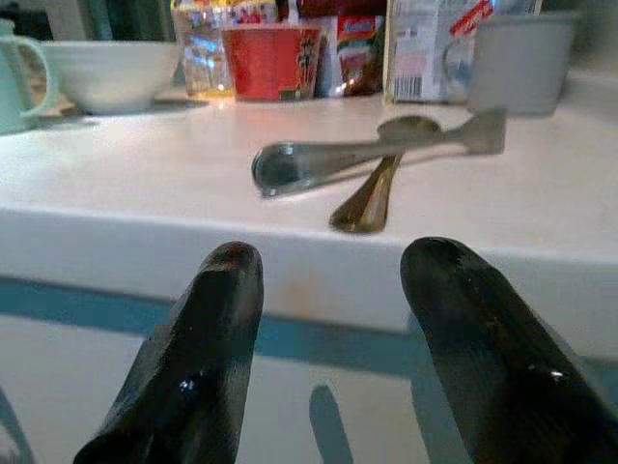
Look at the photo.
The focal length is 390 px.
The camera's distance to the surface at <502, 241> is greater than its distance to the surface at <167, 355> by 0.055 m.
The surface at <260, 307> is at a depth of 0.110 m.
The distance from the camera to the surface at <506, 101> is 0.350 m.
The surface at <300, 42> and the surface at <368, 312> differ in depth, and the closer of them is the surface at <368, 312>.
